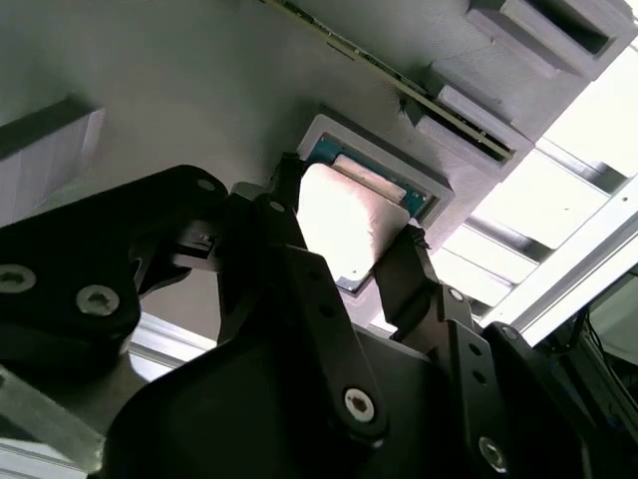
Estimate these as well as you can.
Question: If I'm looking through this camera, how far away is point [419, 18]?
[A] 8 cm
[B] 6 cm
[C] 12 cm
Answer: C

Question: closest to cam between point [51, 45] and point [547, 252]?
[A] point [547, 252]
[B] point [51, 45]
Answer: B

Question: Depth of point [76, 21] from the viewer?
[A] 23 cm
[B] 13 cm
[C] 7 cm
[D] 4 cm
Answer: B

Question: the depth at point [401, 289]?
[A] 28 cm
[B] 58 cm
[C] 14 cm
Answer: C

